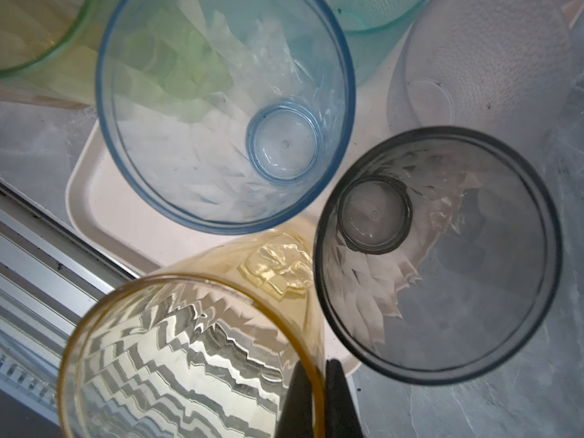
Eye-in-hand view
The distance between the lens and point 229,220 is 10.1 cm.
The camera is separated from point 74,121 by 25.2 cm.
Relative to the camera, point 9,303 sits at a depth of 28.0 cm.
The distance between the lens and point 69,90 is 11.7 cm.
Given point 562,154 and point 232,225, the farther one from the lens is point 562,154.
